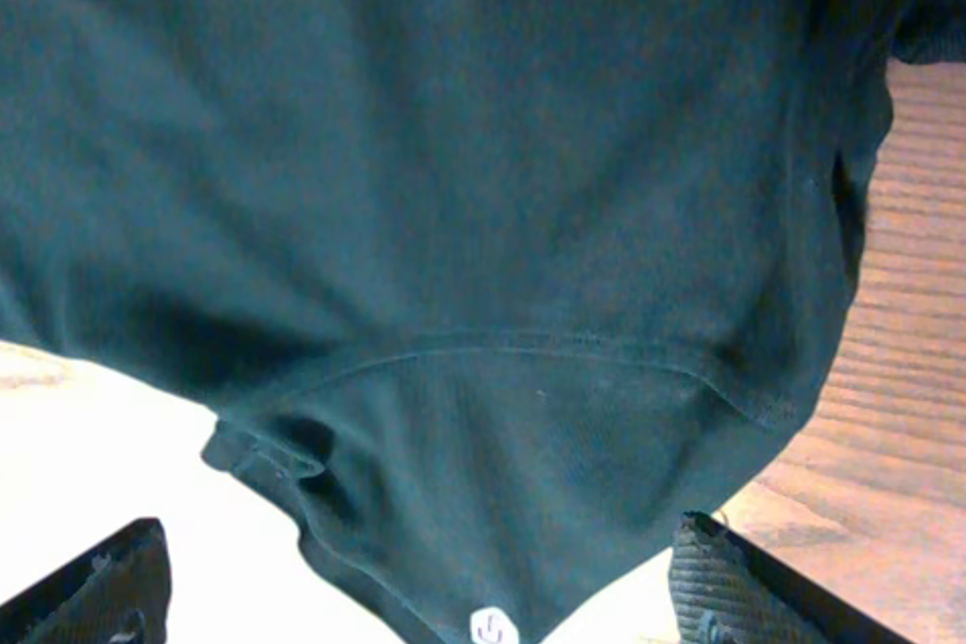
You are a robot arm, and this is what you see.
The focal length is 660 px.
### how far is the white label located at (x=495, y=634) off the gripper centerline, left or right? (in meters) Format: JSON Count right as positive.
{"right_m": 0.031}

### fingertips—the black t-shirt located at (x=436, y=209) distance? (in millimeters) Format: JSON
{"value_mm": 126}

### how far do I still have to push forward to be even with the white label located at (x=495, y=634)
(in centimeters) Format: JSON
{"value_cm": 11.1}

